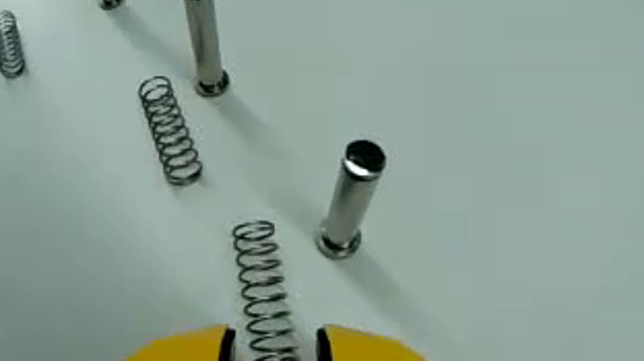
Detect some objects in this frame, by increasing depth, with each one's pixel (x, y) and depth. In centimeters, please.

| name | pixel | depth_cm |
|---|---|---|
| silver metal pin | [362, 163] | 10.9 |
| metal spring | [180, 161] | 18.1 |

